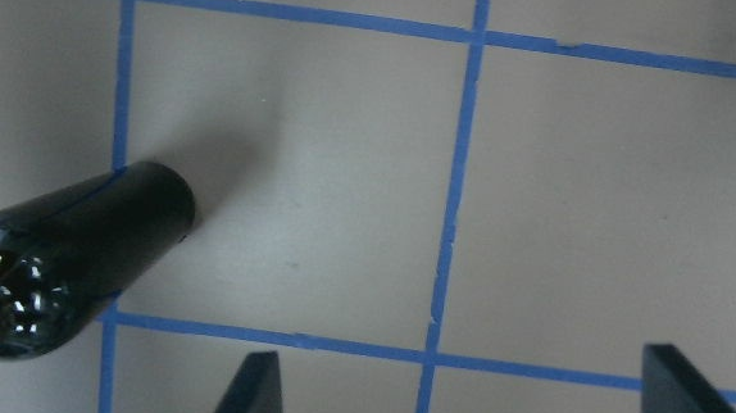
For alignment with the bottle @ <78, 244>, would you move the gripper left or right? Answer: Left
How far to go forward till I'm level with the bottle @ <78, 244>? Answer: Around 126 millimeters
